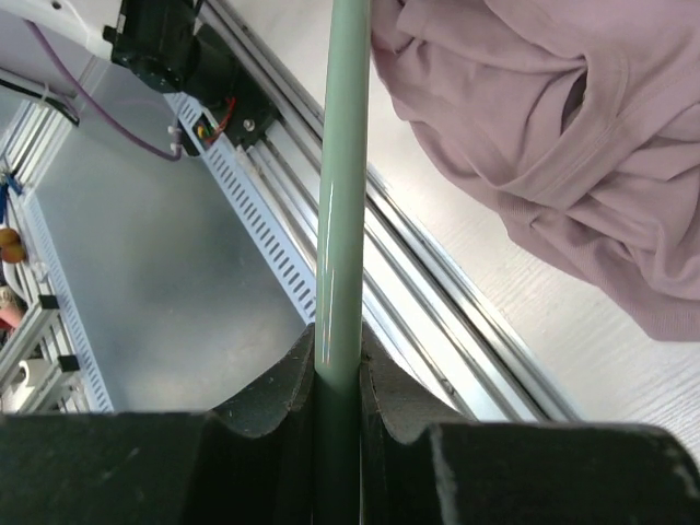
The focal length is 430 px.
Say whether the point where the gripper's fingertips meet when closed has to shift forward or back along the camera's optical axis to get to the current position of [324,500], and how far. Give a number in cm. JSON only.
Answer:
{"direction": "back", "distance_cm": 5.4}

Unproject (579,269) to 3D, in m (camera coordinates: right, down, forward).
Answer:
(0.169, 0.003, 0.314)

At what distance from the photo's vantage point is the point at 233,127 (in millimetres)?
518

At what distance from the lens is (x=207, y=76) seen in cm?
48.3

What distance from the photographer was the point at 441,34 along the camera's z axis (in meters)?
0.34

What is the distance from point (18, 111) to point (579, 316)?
1.05 metres

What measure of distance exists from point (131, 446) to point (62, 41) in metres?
0.85

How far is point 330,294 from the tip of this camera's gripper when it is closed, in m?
0.05

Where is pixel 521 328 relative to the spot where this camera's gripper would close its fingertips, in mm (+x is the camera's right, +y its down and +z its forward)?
(141, 30, 193)

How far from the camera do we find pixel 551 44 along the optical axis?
314 millimetres

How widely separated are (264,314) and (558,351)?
297 mm

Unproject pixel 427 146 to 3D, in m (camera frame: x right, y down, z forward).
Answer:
(0.065, -0.102, 0.363)

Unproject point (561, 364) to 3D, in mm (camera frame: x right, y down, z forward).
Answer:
(162, 75, 325)

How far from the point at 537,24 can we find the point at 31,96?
0.76 meters

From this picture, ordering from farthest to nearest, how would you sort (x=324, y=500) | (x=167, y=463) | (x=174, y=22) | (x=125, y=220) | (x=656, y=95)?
(x=125, y=220) → (x=174, y=22) → (x=656, y=95) → (x=324, y=500) → (x=167, y=463)

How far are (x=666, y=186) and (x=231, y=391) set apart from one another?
45.1 cm

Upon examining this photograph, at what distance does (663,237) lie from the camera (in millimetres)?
254

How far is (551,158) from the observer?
28.2cm

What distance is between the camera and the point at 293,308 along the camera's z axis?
1.505ft

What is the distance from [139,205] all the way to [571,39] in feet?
1.84

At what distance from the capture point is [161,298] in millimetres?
571

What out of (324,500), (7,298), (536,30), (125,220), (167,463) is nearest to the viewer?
(167,463)

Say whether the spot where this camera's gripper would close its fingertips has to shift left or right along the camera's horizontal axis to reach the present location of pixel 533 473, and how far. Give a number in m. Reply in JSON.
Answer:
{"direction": "right", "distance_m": 0.017}

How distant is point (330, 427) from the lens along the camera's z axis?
98mm

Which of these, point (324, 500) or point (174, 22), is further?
point (174, 22)

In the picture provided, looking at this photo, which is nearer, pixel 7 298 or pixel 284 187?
pixel 284 187

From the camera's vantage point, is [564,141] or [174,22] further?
[174,22]
